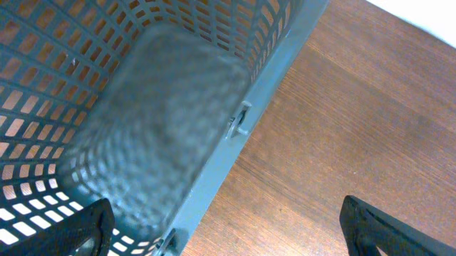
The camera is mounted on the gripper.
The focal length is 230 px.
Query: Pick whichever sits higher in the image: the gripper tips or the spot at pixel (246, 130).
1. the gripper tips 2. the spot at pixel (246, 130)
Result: 2
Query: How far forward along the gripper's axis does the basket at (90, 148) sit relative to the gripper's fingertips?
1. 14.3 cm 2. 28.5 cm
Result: 2
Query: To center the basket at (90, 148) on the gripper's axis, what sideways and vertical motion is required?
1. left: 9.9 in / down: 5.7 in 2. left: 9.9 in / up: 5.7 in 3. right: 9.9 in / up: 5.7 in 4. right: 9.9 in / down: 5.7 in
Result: 1
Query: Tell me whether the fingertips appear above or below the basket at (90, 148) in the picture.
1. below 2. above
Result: 1
